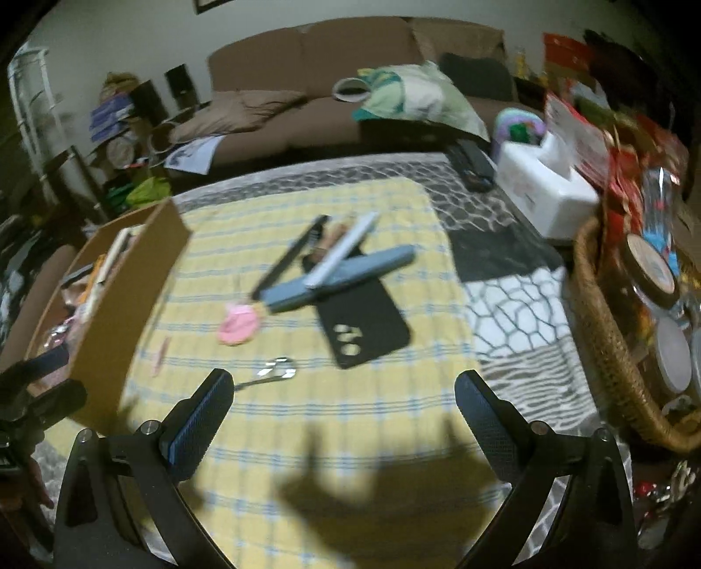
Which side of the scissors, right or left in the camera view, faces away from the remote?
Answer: left
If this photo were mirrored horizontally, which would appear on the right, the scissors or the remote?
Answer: the scissors
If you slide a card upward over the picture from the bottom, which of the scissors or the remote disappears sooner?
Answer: the scissors
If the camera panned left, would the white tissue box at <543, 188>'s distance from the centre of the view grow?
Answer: yes
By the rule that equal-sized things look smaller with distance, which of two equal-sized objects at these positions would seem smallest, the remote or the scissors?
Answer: the remote
